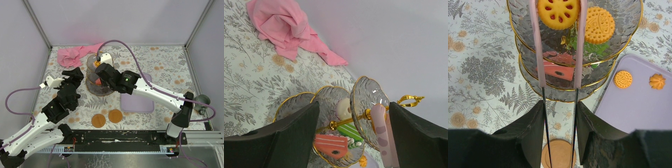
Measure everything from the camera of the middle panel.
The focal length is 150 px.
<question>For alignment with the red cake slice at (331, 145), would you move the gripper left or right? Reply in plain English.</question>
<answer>I'd say left.</answer>
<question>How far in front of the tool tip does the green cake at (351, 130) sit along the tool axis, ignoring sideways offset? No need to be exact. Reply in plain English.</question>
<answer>Still 0.07 metres.</answer>
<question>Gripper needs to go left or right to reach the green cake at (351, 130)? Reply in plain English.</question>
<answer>Left!</answer>
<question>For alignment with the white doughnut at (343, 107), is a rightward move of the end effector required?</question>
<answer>no</answer>
